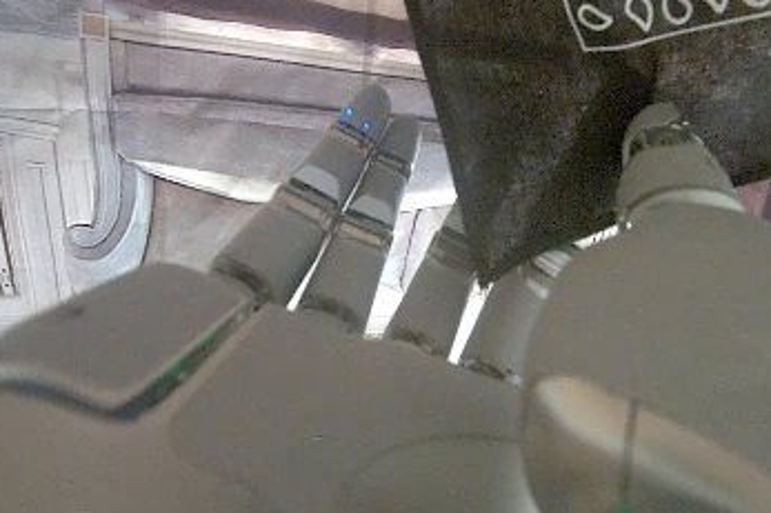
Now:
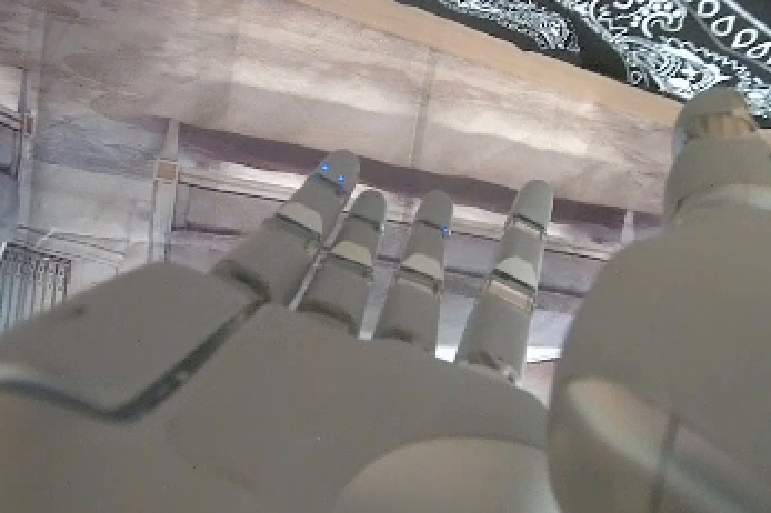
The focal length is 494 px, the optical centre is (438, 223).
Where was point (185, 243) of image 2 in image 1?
[130, 108]
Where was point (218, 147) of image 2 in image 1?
out of view
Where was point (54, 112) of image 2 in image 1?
out of view
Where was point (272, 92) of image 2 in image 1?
out of view
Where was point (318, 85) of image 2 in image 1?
out of view
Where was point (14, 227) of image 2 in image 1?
out of view
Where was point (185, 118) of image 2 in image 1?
out of view
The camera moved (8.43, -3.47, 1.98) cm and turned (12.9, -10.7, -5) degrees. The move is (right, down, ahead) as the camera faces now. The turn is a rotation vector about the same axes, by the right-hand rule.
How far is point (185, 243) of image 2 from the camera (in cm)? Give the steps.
Match in image 1: (130, 108)
Lens distortion: small, but non-square pixels can throw off triangulation
Estimated depth: about 62.9 cm
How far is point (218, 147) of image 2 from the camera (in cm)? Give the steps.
Match in image 1: out of view, so can't triangulate
Estimated depth: about 61.8 cm
